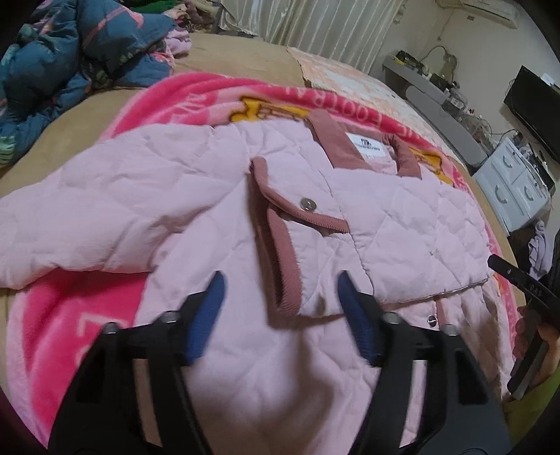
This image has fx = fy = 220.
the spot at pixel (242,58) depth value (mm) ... 644
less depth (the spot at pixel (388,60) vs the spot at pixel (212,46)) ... spot at pixel (212,46)
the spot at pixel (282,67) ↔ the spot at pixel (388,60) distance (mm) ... 2308
